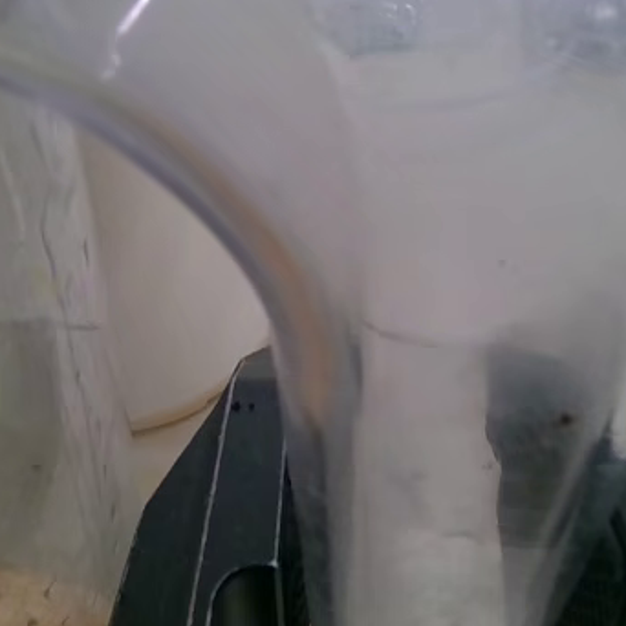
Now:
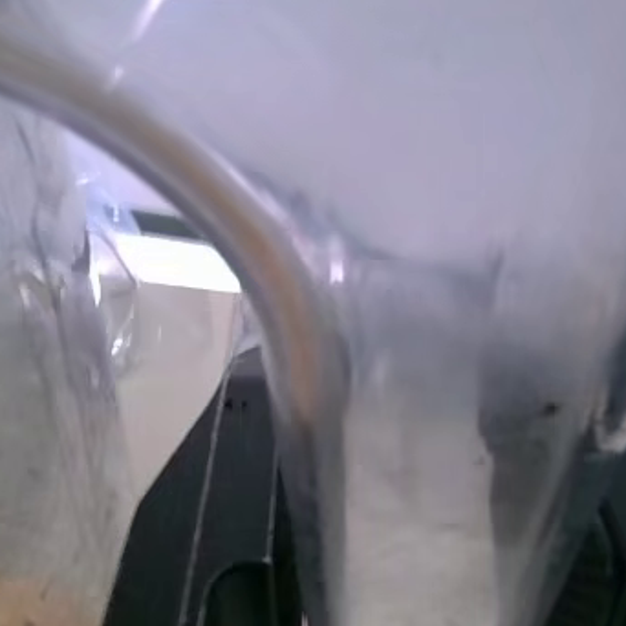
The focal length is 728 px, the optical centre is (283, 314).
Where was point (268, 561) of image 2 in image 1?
on the gripper
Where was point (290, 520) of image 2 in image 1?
on the gripper
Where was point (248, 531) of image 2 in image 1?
on the gripper
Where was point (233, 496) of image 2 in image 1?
on the gripper
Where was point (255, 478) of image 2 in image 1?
on the gripper
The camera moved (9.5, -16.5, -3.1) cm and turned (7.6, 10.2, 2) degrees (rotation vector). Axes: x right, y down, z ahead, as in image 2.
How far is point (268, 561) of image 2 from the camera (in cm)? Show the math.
Same point in image 1: it moves with the camera, so can't triangulate
Depth ≈ 6.1 cm
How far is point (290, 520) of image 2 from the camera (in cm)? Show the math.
Same point in image 1: it moves with the camera, so can't triangulate
Depth ≈ 6.6 cm
